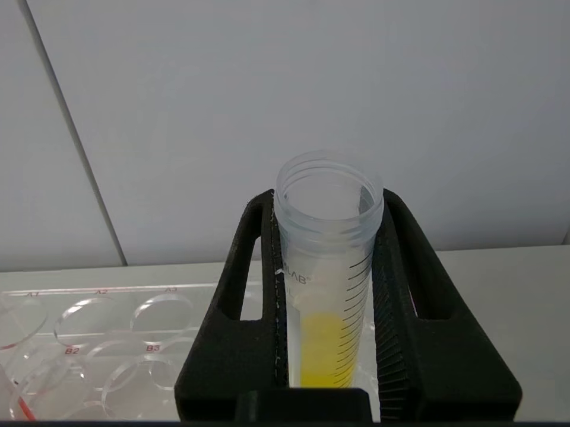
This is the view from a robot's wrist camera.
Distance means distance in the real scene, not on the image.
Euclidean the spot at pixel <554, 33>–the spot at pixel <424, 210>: 14.9 centimetres
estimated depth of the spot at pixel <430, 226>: 33.1 centimetres
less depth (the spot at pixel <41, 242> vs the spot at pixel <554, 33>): The spot at pixel <554, 33>
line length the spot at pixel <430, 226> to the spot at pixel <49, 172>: 30.7 centimetres
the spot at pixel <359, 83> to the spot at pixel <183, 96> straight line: 11.9 centimetres
